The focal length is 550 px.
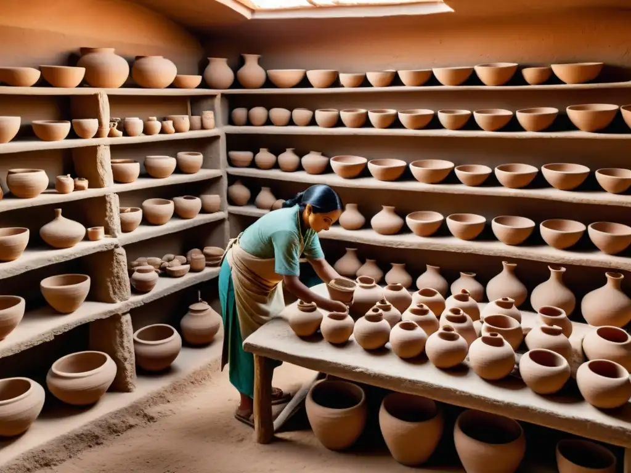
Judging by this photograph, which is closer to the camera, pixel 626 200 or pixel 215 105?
pixel 626 200

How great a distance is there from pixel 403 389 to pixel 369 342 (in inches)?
12.2

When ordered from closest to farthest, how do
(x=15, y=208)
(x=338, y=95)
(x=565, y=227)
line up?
(x=15, y=208) < (x=565, y=227) < (x=338, y=95)

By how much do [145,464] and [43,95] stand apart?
2419mm

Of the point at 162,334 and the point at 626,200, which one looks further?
the point at 162,334

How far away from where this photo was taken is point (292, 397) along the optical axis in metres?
3.80

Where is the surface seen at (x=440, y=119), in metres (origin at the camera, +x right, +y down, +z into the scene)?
(0.89, -0.83, 3.87)

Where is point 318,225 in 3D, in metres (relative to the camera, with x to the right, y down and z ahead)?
(0.02, -0.06, 3.06)

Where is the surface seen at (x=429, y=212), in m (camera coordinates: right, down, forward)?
(0.87, -0.18, 4.17)

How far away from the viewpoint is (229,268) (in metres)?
3.45

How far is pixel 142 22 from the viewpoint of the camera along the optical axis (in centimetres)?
415

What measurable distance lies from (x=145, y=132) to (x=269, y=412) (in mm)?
2240

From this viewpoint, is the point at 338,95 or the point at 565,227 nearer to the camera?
the point at 565,227

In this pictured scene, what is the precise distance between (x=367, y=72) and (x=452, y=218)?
1298 mm

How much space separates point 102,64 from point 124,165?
69cm

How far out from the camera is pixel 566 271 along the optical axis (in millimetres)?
3828

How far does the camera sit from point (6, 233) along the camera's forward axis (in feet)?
11.1

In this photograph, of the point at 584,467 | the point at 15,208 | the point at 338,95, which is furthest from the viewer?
the point at 338,95

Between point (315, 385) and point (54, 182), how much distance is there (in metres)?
2.23

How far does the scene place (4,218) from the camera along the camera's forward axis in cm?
348

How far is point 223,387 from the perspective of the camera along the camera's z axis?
13.3ft

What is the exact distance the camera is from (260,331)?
3158 mm

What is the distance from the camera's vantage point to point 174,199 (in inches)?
173
